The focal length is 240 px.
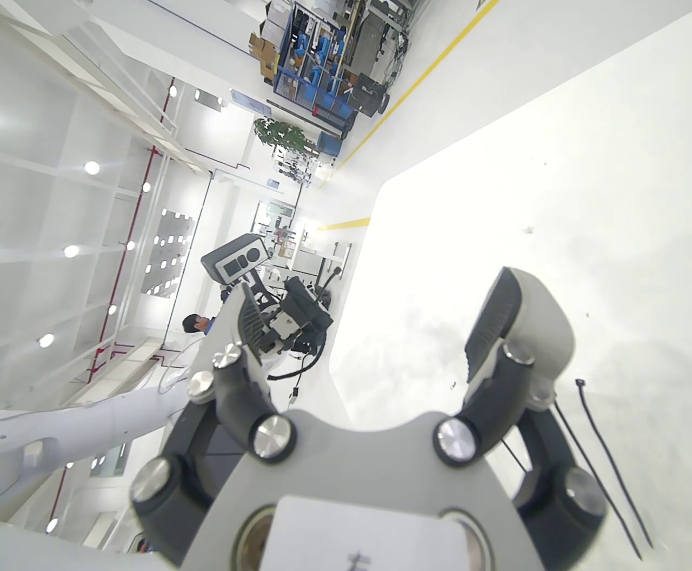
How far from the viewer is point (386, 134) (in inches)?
112.16

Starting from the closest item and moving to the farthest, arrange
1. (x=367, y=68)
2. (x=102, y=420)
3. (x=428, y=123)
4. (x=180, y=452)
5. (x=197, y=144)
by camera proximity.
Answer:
(x=180, y=452), (x=102, y=420), (x=428, y=123), (x=367, y=68), (x=197, y=144)

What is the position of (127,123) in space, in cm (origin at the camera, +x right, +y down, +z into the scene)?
(-483.4, -291.4, 487.0)

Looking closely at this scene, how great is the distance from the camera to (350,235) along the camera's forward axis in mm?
3076

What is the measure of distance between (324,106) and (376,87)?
1.419 meters

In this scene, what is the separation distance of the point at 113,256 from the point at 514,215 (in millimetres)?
7677

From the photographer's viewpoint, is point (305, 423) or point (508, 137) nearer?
point (305, 423)

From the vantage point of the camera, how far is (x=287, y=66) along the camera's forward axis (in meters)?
3.879

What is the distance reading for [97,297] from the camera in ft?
16.853

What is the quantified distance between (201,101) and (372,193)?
5685 millimetres

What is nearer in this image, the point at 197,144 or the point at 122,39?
the point at 122,39

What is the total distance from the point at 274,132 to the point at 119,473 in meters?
6.554

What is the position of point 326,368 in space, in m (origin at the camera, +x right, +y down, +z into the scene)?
(-0.451, 1.130, 2.675)

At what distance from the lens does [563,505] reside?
0.053 metres

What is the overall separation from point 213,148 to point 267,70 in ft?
9.589

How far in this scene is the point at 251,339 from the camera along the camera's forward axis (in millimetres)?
94

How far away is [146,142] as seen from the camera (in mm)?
5619

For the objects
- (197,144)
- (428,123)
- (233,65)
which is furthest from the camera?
(197,144)

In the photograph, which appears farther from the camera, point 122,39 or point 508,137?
point 122,39

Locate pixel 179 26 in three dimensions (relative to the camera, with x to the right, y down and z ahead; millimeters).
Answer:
(-2820, -3623, 3618)

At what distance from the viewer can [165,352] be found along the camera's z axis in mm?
5797

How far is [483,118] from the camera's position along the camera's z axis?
142.3 centimetres

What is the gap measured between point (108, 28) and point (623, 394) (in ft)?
20.316
